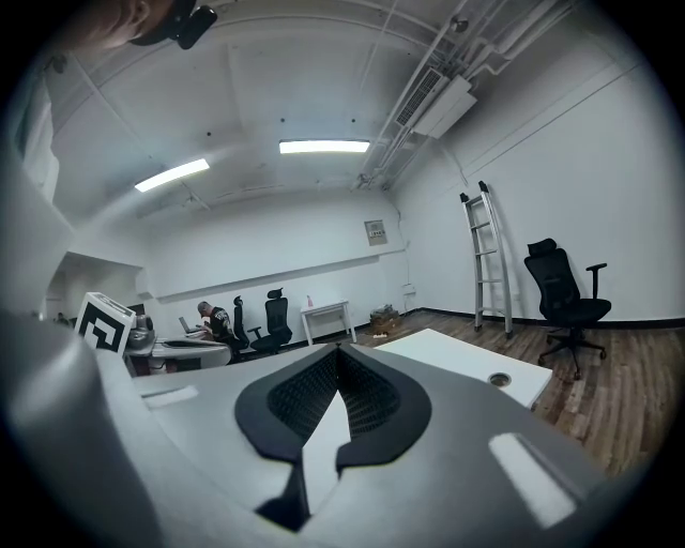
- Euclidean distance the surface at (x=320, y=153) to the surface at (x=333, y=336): 3.0 meters
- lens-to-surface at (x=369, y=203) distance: 3.1 meters
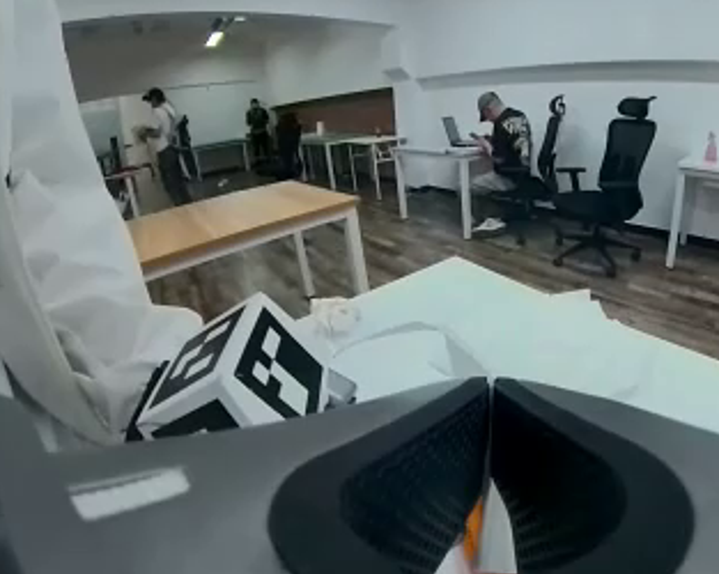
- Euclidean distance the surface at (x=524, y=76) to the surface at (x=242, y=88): 5.1 meters
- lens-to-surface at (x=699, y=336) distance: 1.0 meters
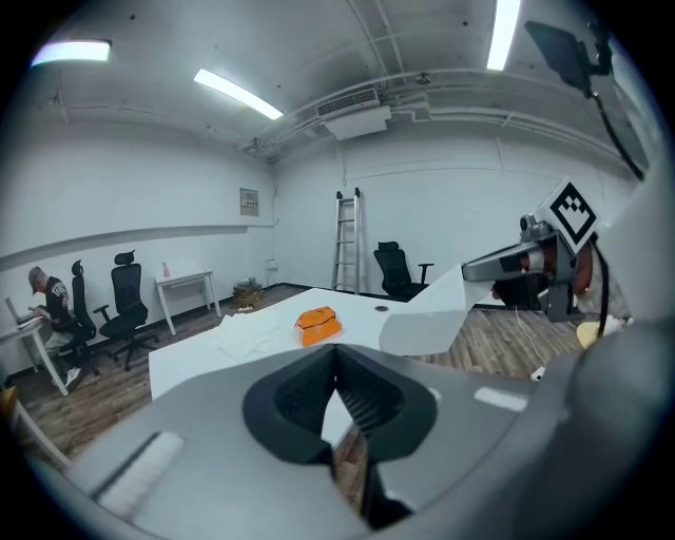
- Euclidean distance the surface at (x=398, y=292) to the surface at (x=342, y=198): 1.7 meters
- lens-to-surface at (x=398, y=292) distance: 1.7 meters
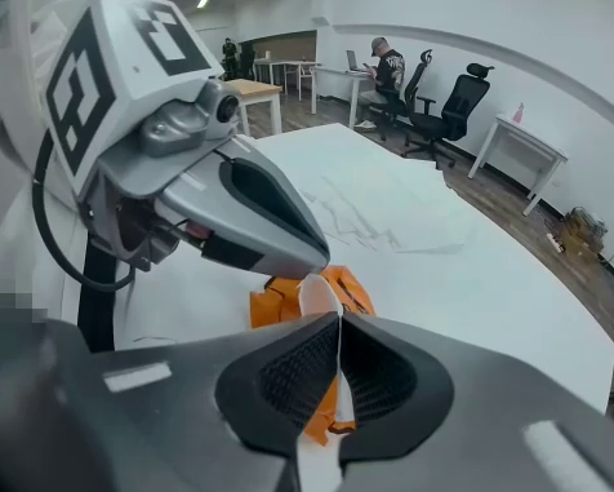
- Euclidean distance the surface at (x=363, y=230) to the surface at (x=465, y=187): 1.8 meters
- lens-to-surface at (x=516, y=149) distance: 1.1 meters
